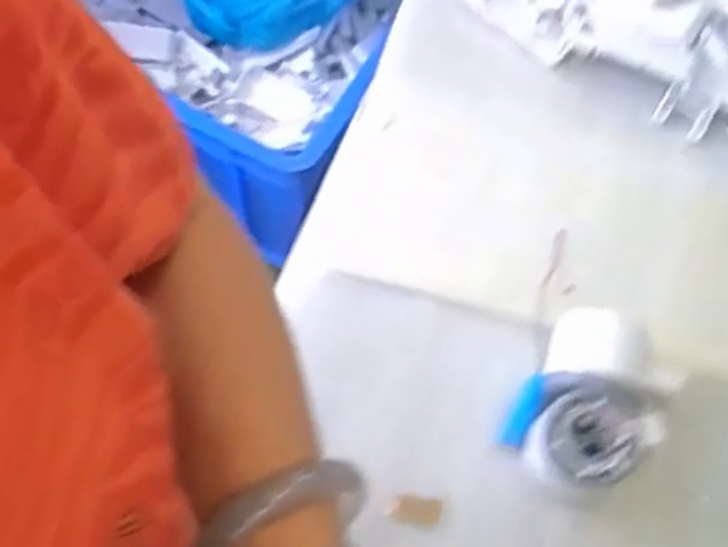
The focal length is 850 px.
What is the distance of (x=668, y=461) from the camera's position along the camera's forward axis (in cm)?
54.2

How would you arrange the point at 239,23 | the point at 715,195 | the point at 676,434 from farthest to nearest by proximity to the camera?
the point at 239,23 → the point at 715,195 → the point at 676,434

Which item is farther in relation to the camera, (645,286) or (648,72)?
(648,72)

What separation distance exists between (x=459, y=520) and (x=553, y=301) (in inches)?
6.38

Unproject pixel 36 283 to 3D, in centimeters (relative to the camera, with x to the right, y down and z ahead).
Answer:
(-8.1, 0.2, 20.7)

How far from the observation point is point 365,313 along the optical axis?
57.5cm

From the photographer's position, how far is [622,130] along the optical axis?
648mm

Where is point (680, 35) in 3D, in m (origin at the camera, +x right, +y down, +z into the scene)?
(0.242, -0.182, 0.661)

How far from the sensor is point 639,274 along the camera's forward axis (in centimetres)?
59.4

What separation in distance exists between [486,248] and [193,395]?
32.9cm

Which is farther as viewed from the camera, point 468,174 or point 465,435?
point 468,174

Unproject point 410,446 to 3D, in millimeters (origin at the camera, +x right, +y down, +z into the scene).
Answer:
(30, 111, 550)

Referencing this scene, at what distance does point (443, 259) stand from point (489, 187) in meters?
0.069

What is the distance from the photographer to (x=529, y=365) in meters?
0.560

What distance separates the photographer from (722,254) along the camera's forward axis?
605mm

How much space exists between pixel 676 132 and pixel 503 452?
28.7 centimetres

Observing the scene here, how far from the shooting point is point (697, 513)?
534 millimetres

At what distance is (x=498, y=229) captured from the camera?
2.012 ft

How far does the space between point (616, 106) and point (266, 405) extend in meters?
0.435

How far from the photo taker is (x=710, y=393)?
562 millimetres

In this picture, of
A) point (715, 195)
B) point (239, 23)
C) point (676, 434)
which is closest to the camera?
point (676, 434)

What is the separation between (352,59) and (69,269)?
0.740 m

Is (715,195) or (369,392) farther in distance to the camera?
(715,195)
